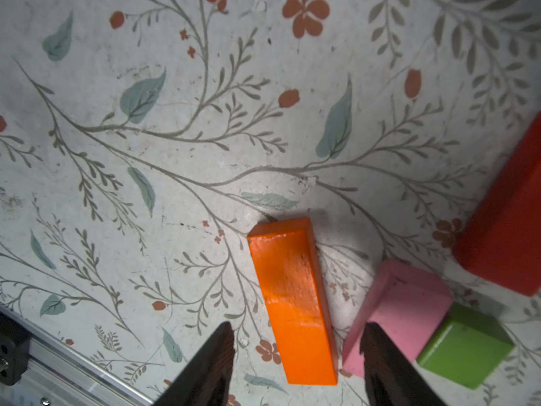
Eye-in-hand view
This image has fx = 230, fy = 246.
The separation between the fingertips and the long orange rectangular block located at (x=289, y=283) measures 2.2 cm.
